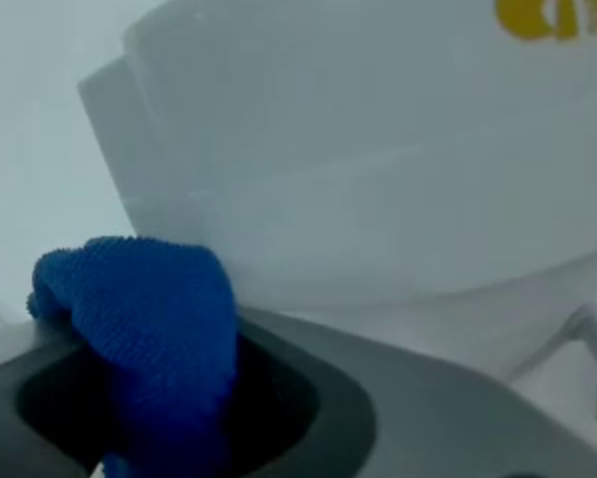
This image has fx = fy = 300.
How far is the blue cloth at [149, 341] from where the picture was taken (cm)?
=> Roughly 6.8 cm.
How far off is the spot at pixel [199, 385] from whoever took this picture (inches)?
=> 2.9 in.
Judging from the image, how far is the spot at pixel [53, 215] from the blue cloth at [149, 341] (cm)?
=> I get 56.5 cm.
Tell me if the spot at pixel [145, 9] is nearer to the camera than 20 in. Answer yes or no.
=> yes
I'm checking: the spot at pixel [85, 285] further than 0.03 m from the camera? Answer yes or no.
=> yes
